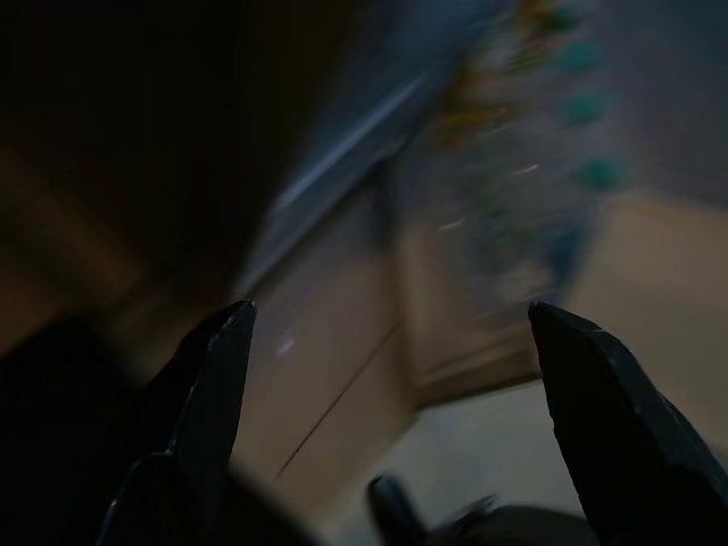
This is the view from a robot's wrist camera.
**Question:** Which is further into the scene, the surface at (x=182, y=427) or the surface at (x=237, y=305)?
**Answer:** The surface at (x=237, y=305).

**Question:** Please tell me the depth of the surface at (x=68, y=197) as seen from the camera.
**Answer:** 83.6 cm.

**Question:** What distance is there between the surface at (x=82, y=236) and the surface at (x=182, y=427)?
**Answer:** 90.4 cm.

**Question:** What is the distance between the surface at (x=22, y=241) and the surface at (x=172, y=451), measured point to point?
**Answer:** 93.5 cm.

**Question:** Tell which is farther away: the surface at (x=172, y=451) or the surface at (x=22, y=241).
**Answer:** The surface at (x=22, y=241).

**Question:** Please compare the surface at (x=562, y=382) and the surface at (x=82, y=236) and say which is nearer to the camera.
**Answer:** The surface at (x=562, y=382).

